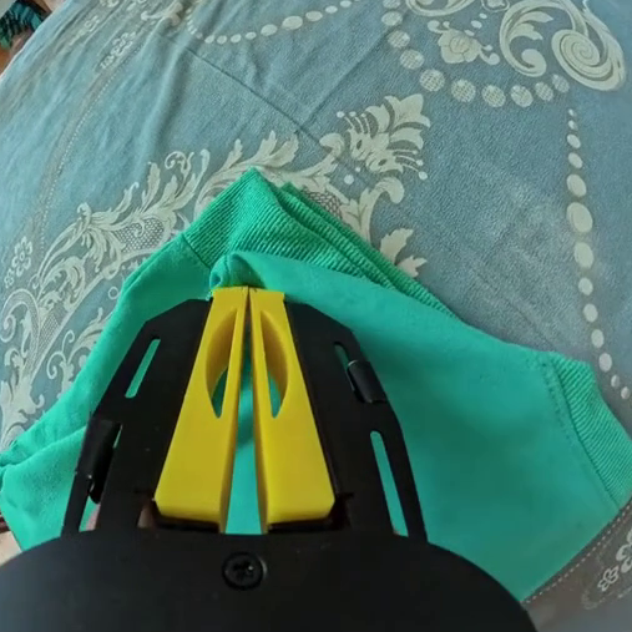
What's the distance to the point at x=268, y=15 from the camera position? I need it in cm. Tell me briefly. It's about 34.2 centimeters away.
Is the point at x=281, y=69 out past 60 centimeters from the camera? No
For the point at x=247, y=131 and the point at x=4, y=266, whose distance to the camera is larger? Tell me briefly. The point at x=4, y=266 is deeper.
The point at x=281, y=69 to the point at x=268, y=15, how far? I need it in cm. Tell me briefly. Somewhere around 10.8 centimeters.
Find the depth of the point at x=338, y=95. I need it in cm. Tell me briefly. I'd say 31.4 centimeters.
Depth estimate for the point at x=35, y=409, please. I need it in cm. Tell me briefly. Roughly 33.7 centimeters.
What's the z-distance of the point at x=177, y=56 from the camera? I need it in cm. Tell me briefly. The camera is 36.0 centimeters from the point at x=177, y=56.
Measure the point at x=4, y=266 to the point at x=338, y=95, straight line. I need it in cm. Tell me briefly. roughly 51.5 centimeters
